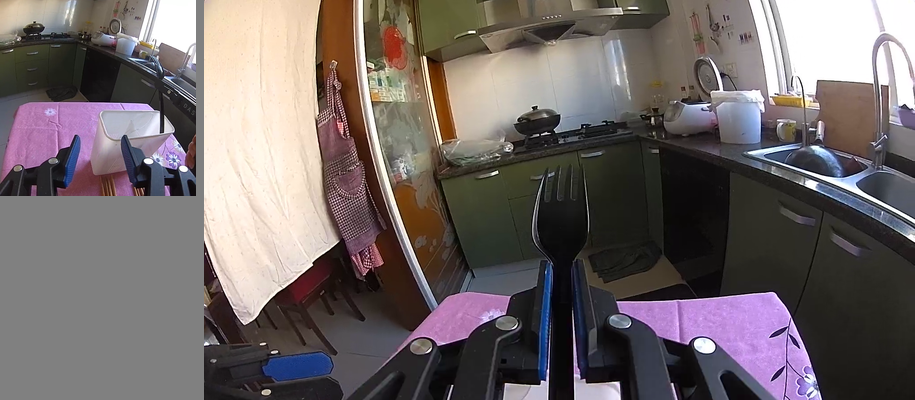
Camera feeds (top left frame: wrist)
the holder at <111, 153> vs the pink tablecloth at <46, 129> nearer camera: the holder
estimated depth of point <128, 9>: 1378 mm
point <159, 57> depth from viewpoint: 1175 mm
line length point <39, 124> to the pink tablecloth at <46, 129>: 32 mm
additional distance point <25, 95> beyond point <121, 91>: 476 mm
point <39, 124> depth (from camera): 339 mm
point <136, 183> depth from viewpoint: 60 mm
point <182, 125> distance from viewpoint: 638 mm
